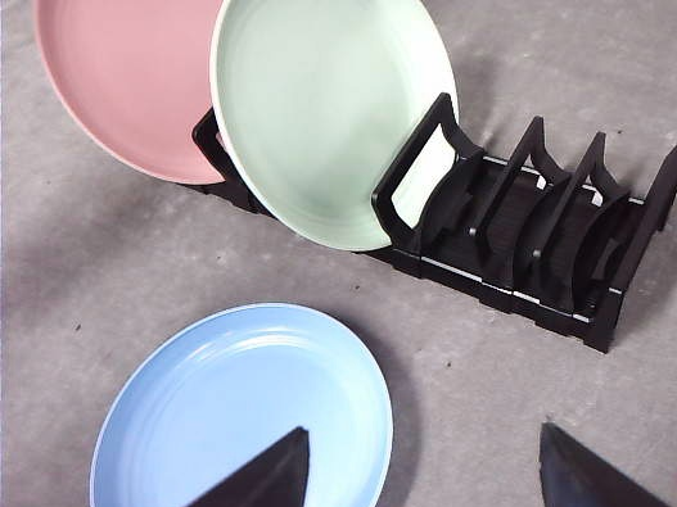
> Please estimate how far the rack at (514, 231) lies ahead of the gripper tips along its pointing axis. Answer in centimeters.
30.1
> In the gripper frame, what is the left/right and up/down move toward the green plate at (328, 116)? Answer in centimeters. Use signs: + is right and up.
(-6.5, 4.9)
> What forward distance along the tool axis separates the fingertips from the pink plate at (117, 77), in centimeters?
37.2
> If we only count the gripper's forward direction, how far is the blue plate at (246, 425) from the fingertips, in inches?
9.2
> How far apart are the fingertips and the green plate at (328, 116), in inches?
13.1
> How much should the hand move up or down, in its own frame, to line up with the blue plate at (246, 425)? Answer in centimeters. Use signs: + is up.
-14.6
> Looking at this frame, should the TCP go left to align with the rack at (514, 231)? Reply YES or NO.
NO
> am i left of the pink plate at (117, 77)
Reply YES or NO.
NO
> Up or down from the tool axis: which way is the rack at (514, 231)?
down
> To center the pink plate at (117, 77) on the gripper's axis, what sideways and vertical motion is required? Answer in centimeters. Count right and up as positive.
(-23.1, 7.4)
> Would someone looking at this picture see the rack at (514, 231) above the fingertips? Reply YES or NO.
YES
